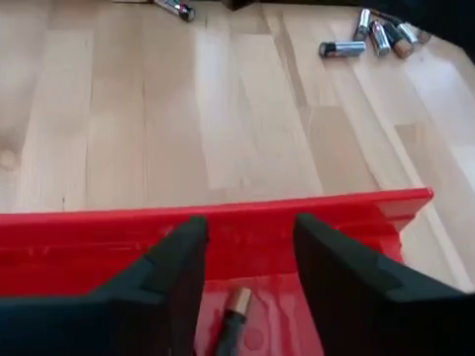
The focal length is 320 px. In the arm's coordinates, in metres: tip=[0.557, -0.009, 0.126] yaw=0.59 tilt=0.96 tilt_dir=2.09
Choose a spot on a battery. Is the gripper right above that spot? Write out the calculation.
Battery: at (234, 313)
Where the gripper would land: (217, 305)
Offset right in the image ~ 0.009 m
Offset up in the image ~ -0.006 m
Image right, in the arm's axes = (cos(yaw), sin(yaw)) = (cos(0.59), sin(0.59)) = (0.831, 0.556)
Image up, in the arm's axes = (-sin(yaw), cos(yaw)) = (-0.556, 0.831)
Move = offset right * image right + offset up * image up = 0.009 * (0.831, 0.556) + (-0.006) * (-0.556, 0.831) = (0.011, 0.000) m
New position = tip + move = (0.557, -0.009) + (0.011, 0.000) = (0.568, -0.009) m
Distance to move = sqrt(0.011**2 + 0.000**2) = 0.011 m
Lined up (within 0.02 m)? 0.011 < 0.02, so yes
